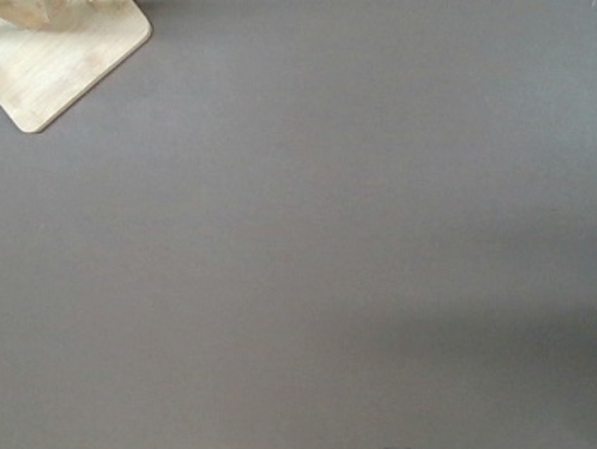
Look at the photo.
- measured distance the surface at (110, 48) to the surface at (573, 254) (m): 0.468
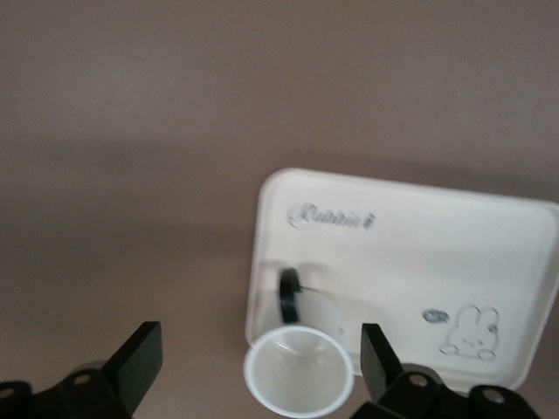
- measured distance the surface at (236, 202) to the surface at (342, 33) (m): 0.191
